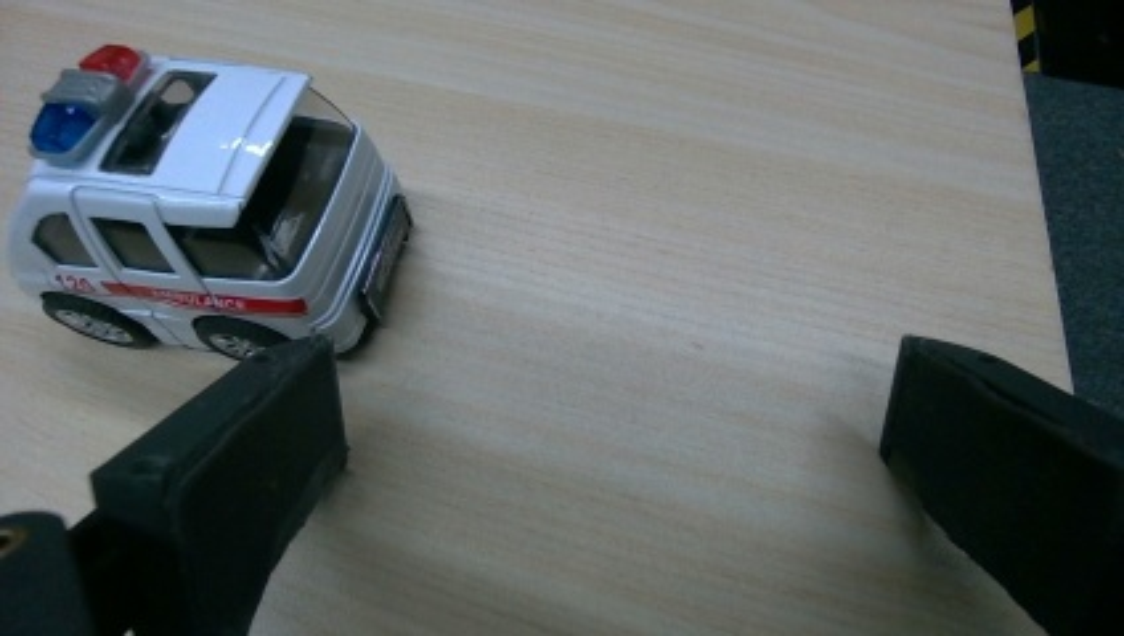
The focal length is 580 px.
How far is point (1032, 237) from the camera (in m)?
0.119
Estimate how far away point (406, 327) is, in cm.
11.0
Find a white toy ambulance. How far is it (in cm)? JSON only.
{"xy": [205, 221], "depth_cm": 7.6}
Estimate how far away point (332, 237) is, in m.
0.091
